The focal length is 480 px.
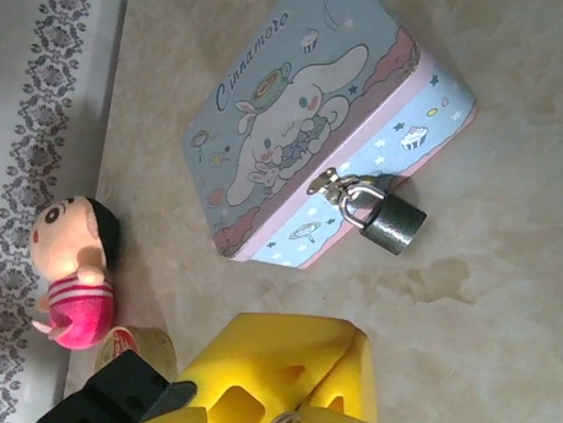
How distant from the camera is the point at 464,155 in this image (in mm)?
299

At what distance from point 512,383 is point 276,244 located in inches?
6.23

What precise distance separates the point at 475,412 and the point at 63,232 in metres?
0.448

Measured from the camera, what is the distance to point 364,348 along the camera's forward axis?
10.8 centimetres

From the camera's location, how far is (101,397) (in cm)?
14.9

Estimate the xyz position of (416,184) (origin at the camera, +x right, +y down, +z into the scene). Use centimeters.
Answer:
(8.6, -1.7, 31.7)

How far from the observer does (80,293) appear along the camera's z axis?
51.4 centimetres

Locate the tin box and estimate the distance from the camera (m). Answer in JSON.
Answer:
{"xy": [286, 108], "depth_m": 0.307}

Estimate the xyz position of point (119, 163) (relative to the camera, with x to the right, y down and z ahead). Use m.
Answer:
(-0.215, -0.063, 0.633)

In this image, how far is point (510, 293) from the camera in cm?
26.2

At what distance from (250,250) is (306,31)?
141 mm

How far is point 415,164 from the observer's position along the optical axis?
31.3 cm

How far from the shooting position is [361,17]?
27.8 centimetres

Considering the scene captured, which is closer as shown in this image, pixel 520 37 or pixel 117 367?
pixel 117 367

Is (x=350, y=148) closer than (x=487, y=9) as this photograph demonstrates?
Yes

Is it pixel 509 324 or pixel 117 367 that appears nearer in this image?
pixel 117 367

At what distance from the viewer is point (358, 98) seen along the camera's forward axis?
267mm

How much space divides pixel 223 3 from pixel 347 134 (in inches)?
13.01
